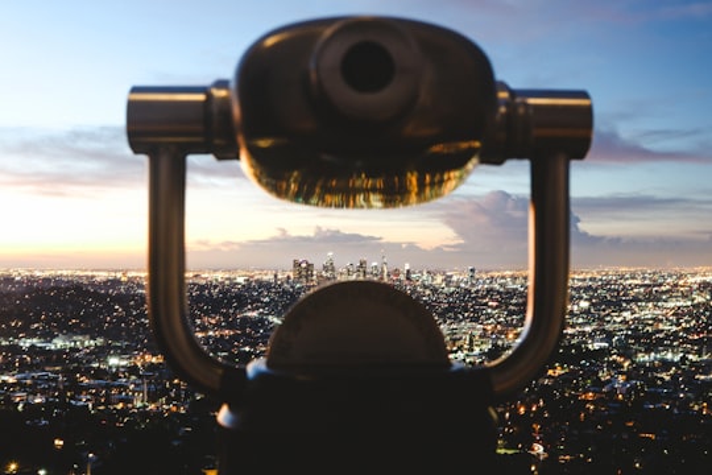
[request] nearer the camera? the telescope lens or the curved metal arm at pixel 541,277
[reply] the telescope lens
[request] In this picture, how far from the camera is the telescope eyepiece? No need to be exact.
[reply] 4 feet
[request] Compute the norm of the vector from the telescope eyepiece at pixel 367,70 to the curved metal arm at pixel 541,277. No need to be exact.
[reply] 1 foot
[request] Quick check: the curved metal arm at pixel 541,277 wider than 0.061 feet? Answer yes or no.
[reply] yes
